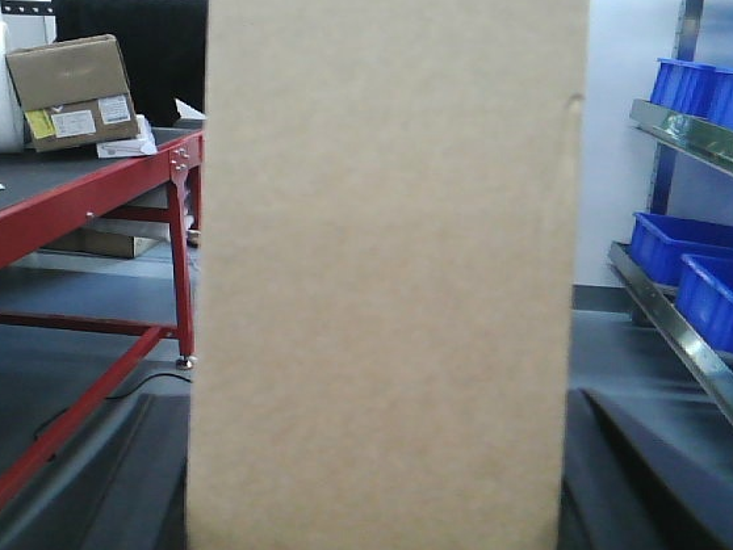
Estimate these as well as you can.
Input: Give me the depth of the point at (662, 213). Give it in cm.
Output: about 248.7 cm
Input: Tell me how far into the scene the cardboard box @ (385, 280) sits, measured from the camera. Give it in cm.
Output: about 7.8 cm
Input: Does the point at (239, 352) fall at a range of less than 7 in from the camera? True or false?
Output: true
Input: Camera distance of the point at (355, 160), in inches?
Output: about 3.0 in
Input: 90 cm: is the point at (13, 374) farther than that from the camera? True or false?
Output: true
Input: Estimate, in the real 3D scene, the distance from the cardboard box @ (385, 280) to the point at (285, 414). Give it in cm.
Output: about 2.0 cm
